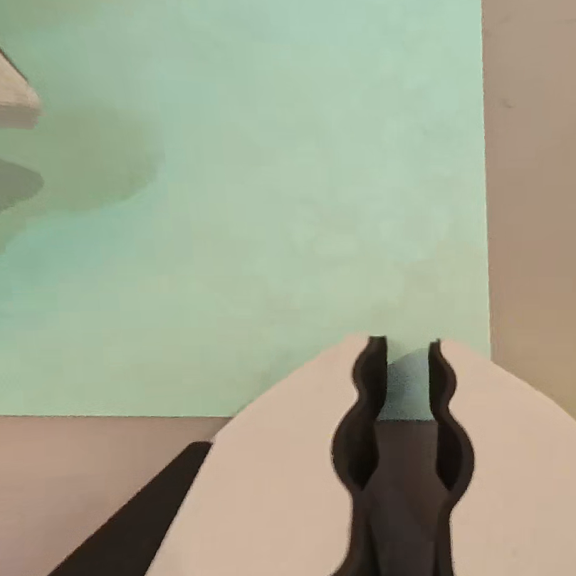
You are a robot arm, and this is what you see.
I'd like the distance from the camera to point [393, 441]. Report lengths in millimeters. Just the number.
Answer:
136
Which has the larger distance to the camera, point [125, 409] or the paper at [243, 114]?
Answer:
paper at [243, 114]
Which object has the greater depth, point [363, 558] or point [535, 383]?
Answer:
point [535, 383]
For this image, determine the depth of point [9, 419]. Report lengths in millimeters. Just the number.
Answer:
143
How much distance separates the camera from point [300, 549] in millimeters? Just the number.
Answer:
71
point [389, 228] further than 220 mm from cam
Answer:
No
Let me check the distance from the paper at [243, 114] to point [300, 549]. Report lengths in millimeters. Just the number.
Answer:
123
